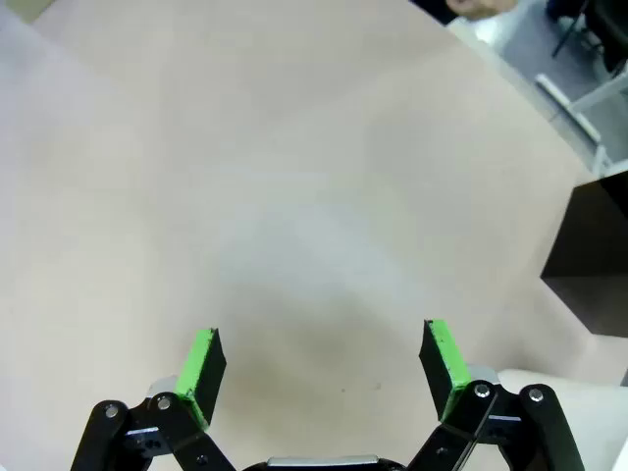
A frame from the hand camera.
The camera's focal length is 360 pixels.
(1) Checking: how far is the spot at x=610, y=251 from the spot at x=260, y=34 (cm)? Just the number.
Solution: 33.2
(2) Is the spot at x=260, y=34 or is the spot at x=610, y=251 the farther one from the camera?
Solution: spot at x=260, y=34
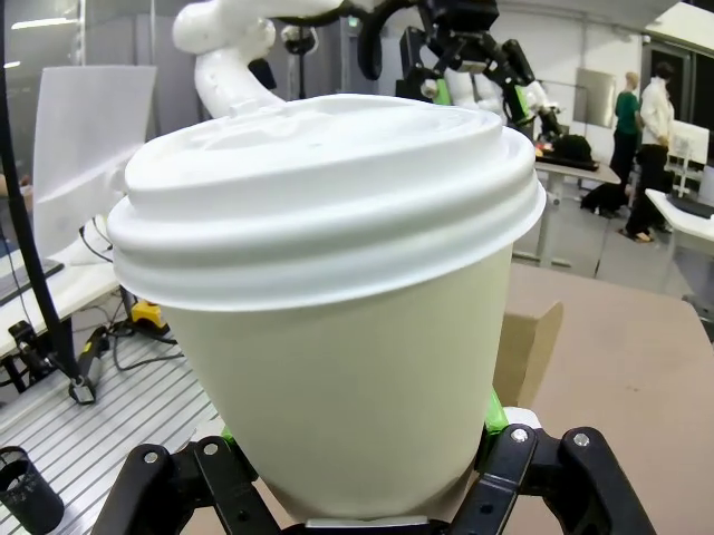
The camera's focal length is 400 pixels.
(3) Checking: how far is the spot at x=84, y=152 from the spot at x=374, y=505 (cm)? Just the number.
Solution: 92.4
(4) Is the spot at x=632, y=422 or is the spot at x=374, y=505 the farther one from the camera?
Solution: spot at x=632, y=422
